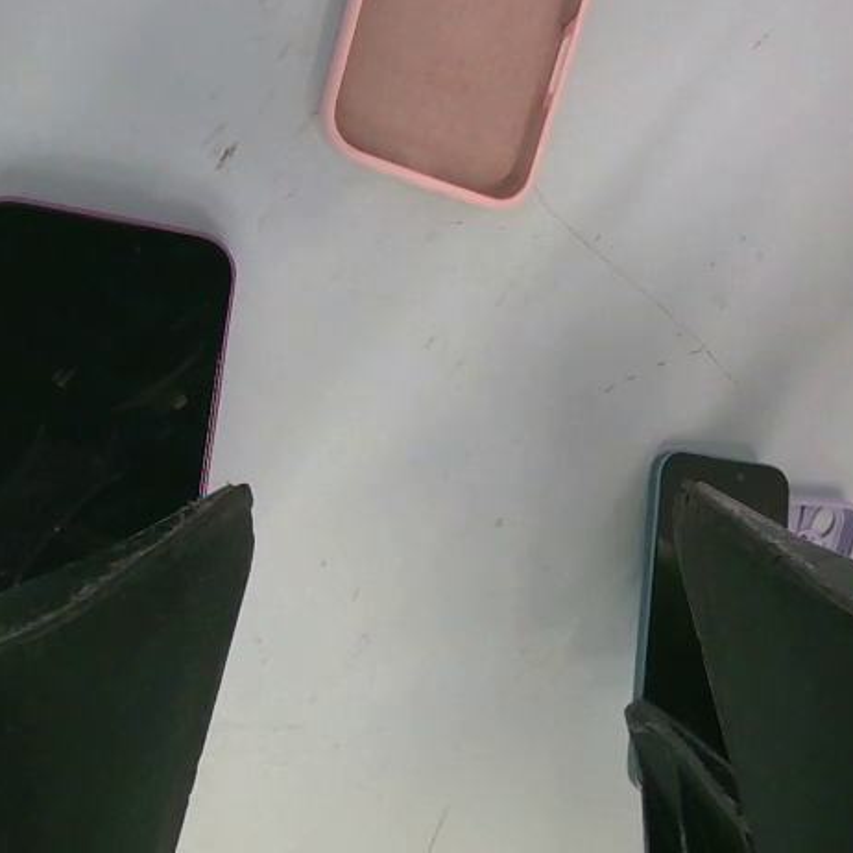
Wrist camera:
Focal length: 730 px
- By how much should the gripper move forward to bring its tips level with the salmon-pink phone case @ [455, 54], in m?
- About 0.160 m
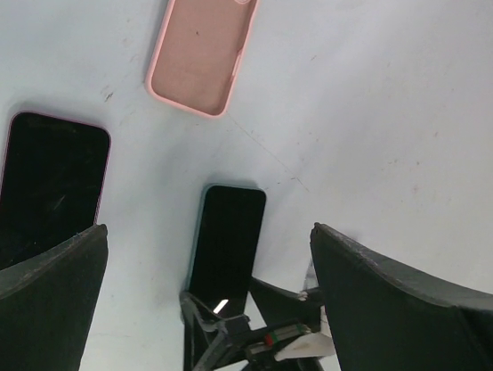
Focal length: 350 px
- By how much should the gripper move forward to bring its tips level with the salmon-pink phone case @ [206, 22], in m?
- About 0.218 m
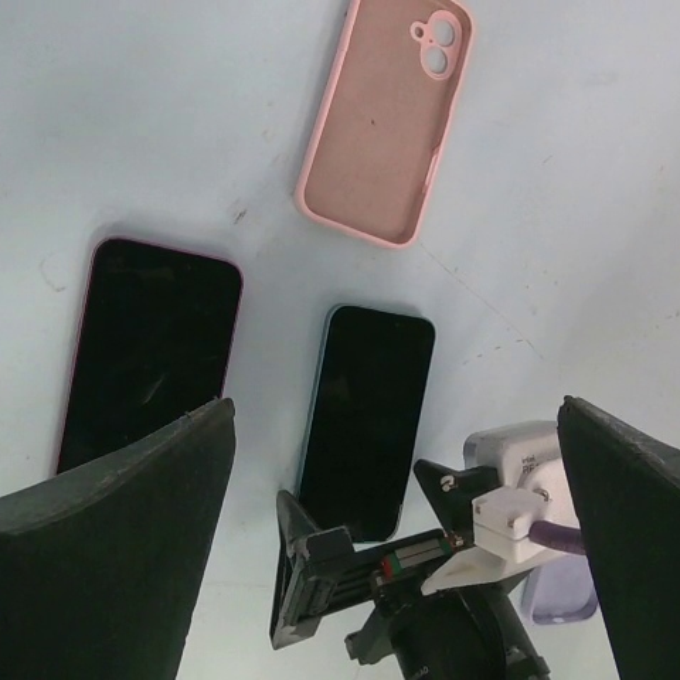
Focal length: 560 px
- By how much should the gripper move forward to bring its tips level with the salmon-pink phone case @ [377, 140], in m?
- About 0.211 m
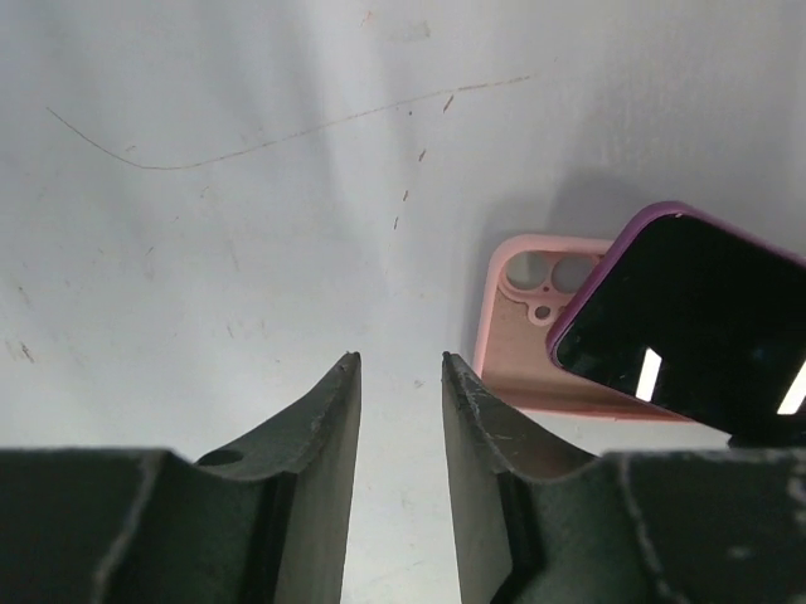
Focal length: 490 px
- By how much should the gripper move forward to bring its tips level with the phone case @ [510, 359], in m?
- About 0.031 m
